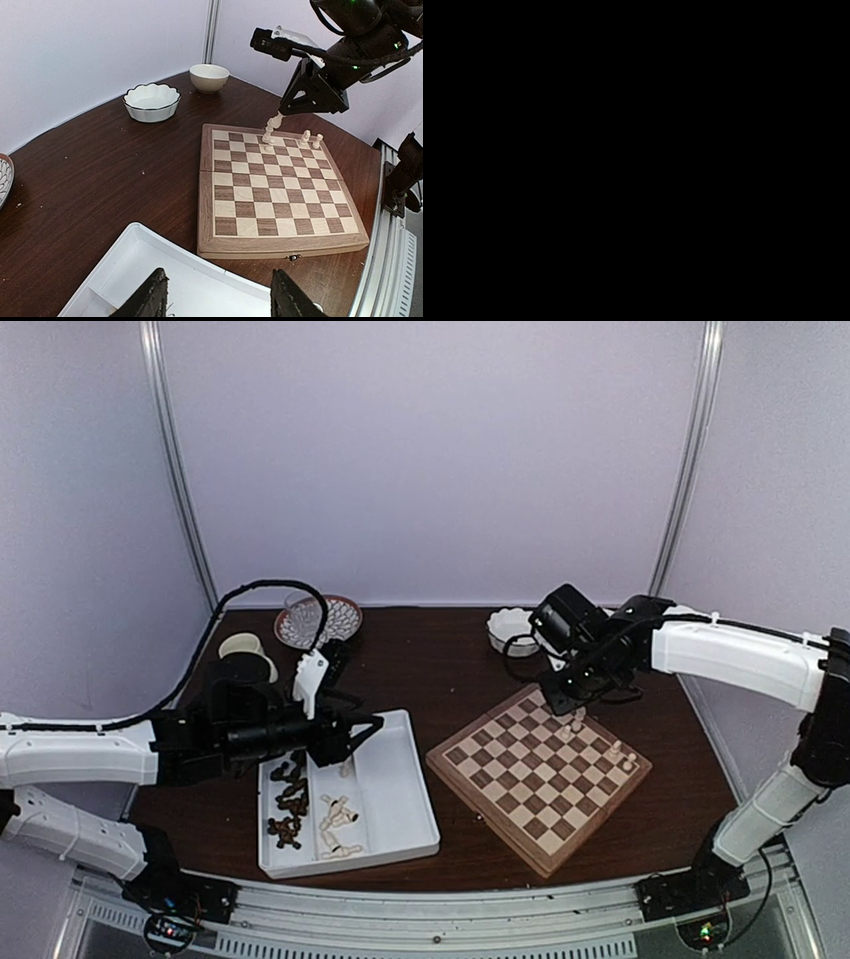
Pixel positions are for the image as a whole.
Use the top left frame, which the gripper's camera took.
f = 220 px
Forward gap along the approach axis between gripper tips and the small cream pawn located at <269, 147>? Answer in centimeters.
Roughly 35.3 cm ahead of the tips.
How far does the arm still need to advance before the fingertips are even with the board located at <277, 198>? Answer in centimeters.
Around 23.4 cm to go.
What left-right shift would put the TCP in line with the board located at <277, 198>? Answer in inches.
Best guess: 3.7 in right.
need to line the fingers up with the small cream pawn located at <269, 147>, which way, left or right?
Right, as far as I can tell.
